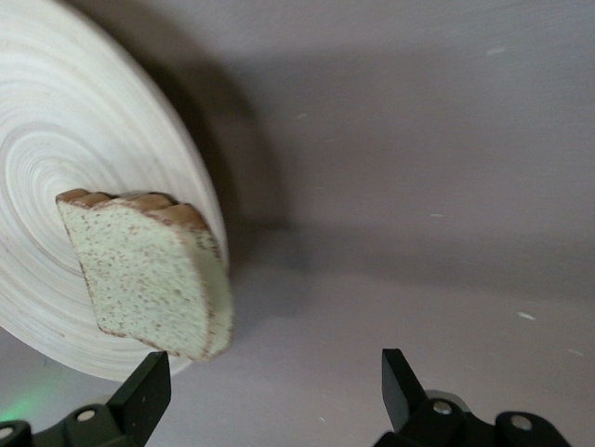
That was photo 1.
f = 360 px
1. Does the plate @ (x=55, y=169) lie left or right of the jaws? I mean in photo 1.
left
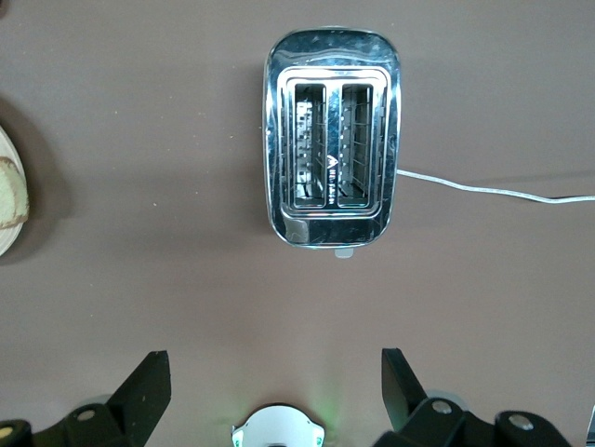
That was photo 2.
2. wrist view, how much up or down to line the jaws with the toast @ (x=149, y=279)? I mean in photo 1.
0.6 in up
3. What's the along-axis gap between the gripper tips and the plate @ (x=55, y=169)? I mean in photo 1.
approximately 4.1 in
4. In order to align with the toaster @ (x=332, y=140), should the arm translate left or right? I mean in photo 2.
right
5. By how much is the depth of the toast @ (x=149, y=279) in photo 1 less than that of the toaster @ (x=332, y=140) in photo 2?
7.0 in
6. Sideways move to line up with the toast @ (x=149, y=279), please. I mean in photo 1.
3.4 in to the left
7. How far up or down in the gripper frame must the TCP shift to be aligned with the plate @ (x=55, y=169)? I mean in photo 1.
3.5 in up
